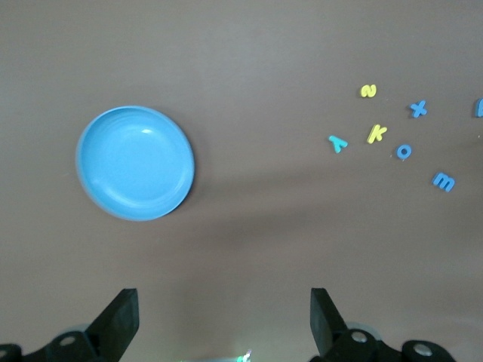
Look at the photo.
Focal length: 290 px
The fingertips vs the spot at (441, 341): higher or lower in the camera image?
The fingertips are higher in the camera image.
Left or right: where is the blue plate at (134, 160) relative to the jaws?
The blue plate at (134, 160)? left.
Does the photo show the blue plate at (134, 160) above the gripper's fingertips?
Yep.
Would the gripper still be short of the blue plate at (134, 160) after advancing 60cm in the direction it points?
Nope.
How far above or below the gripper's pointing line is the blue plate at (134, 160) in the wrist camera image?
I'd say 7.4cm up.
